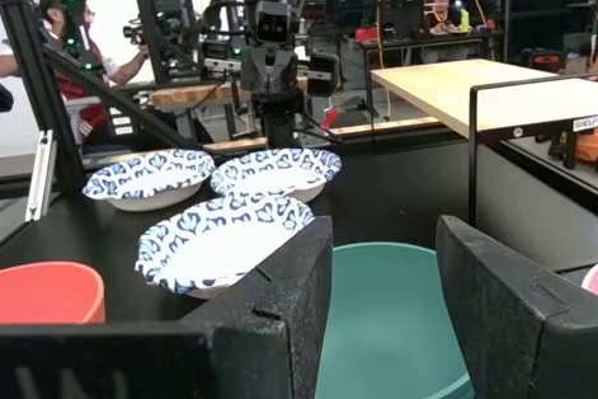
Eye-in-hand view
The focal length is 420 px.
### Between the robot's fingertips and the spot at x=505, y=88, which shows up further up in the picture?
The spot at x=505, y=88.

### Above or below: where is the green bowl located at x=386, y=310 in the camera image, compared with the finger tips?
Below.

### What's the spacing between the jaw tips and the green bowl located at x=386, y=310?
21.7 cm.

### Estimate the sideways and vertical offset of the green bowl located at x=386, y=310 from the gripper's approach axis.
Right 1.3 cm and down 15.0 cm.

